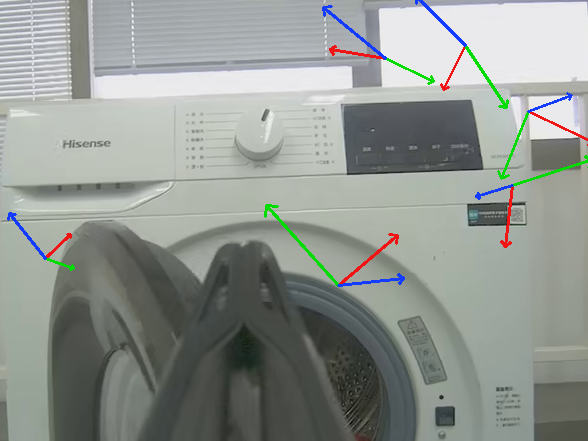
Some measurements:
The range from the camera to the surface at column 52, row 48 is 1159 mm.
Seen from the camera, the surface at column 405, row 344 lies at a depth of 532 mm.
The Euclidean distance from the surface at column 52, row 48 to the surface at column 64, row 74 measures 82 mm.
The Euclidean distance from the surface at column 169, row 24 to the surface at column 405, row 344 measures 1097 mm.
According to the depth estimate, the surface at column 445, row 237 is 512 mm from the camera.
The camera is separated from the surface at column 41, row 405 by 468 mm.
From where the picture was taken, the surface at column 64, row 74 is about 1172 mm away.
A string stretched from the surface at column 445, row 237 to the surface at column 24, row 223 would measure 467 mm.
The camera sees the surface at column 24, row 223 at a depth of 465 mm.
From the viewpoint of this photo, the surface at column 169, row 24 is 1215 mm away.
